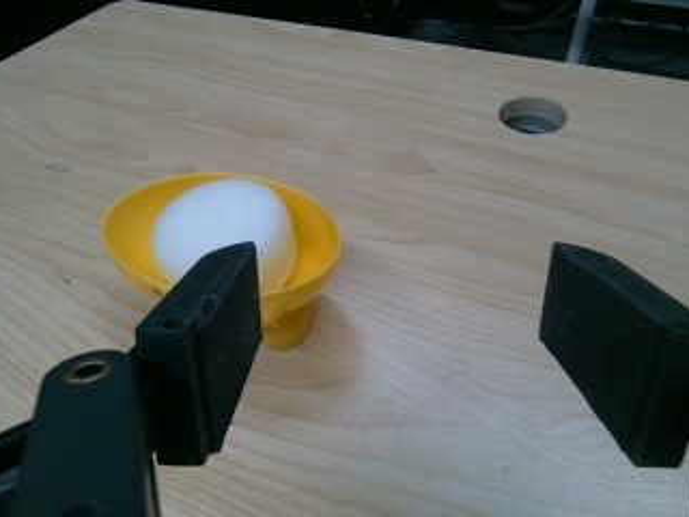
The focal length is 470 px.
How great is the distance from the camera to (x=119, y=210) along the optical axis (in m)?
0.247

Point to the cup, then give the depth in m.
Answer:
[311, 253], 0.231 m

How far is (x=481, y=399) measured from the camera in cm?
21.2

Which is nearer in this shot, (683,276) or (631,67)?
(683,276)

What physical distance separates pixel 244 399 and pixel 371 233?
0.121 meters

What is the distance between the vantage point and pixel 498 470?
0.630 ft

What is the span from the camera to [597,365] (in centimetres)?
8.2

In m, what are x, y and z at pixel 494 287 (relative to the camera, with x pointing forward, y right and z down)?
(0.251, 0.081, 0.016)

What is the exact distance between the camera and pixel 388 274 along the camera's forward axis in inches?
10.45

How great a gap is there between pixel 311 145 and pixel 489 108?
142 millimetres

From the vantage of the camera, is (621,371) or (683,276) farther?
(683,276)

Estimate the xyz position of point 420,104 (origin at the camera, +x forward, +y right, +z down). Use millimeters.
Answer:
(374, 62, -124)

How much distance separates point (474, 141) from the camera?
1.101 feet

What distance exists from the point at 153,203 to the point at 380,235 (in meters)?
0.129

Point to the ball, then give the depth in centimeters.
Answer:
(220, 222), 21.3 centimeters

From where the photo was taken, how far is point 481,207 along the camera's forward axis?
291 mm

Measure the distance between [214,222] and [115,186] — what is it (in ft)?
0.593

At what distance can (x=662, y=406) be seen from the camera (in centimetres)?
6.9
